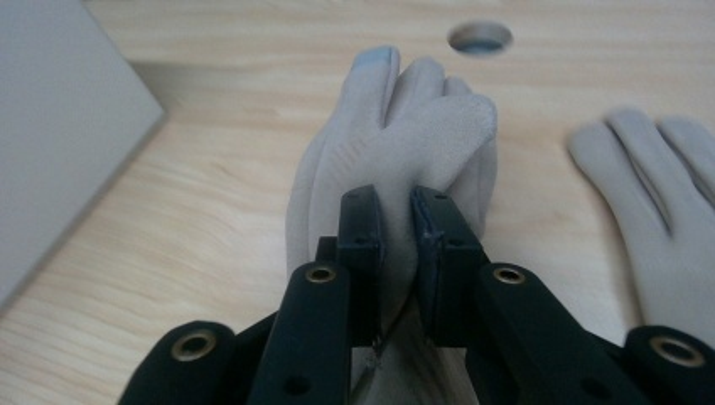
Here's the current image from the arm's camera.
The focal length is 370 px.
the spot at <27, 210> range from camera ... 21.9cm
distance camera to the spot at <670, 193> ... 17.1cm
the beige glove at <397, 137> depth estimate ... 11.7cm
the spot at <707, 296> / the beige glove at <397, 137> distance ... 14.2cm
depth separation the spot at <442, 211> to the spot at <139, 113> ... 18.9cm
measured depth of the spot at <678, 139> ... 19.4cm
